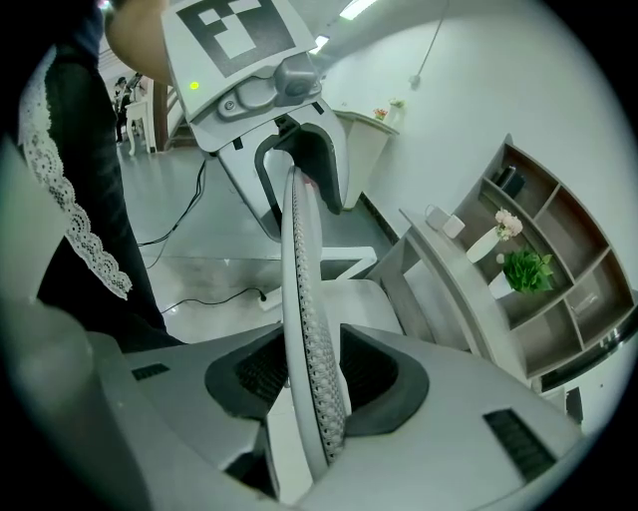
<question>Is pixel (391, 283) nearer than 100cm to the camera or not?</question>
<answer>yep</answer>
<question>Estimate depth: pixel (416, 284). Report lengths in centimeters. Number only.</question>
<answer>87.1</answer>
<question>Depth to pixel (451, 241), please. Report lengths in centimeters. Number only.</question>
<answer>57.3</answer>
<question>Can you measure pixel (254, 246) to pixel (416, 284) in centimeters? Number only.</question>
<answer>101.1</answer>
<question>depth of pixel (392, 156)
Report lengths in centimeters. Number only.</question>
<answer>110.5</answer>
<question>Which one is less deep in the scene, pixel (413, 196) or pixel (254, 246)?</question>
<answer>pixel (254, 246)</answer>
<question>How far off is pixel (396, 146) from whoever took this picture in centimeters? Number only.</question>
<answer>104.7</answer>
